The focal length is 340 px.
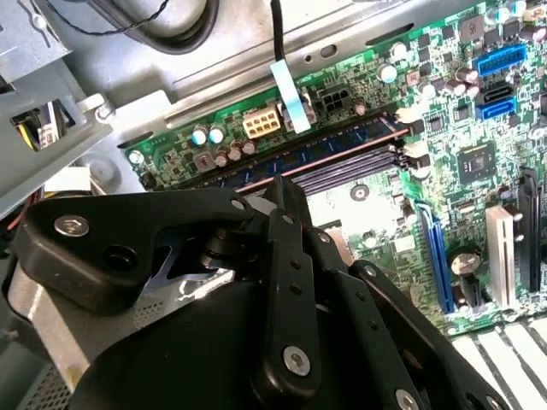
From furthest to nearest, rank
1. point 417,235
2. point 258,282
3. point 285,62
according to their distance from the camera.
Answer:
point 417,235 → point 285,62 → point 258,282

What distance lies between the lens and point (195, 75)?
193mm

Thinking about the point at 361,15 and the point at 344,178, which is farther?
the point at 344,178

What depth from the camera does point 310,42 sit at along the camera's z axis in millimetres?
183

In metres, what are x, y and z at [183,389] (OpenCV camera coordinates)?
(-0.015, 0.031, 0.055)

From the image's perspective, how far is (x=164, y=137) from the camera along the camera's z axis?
0.197 m

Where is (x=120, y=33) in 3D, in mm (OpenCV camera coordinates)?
(-82, -93, 182)

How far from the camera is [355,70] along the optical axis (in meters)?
0.179

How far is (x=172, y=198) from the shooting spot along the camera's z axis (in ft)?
0.318

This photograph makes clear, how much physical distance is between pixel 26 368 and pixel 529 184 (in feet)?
1.071

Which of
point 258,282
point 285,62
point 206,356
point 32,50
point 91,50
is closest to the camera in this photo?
point 206,356

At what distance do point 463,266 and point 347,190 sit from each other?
0.351 feet

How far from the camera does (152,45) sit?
177 millimetres

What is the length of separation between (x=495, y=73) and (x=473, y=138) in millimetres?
37

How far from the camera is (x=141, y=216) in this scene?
0.273 feet

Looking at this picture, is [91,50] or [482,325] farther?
[482,325]

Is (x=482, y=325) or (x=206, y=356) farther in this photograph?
(x=482, y=325)

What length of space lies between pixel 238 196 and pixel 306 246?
30 millimetres

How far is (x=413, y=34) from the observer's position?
0.171m

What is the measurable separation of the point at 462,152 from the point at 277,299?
6.99 inches

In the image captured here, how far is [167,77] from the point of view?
194 millimetres

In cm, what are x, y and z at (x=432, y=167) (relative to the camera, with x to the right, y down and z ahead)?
(9.9, -2.3, 20.8)

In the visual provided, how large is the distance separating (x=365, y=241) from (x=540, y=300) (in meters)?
0.159
